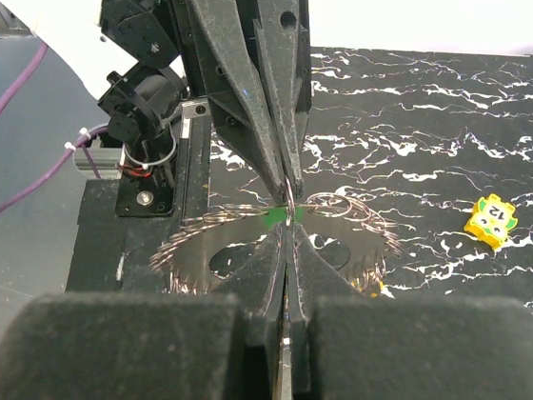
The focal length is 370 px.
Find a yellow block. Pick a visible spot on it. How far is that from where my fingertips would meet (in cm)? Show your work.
Where the fingertips would meet: pixel (288, 232), depth ≈ 14.9 cm
Yellow block: pixel (491, 219), depth ≈ 49.4 cm
Ahead = object depth − fingertip depth = 49.4 − 14.9 = 34.5 cm
Right of the fingertips ≈ 26.8 cm
Down from the fingertips ≈ 2.9 cm
Straight-line distance = √(ahead² + right² + down²) = √(34.5² + 26.8² + 2.9²) = 43.8 cm
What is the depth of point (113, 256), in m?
0.430
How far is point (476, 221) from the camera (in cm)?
49.1
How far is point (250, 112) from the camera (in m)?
0.164
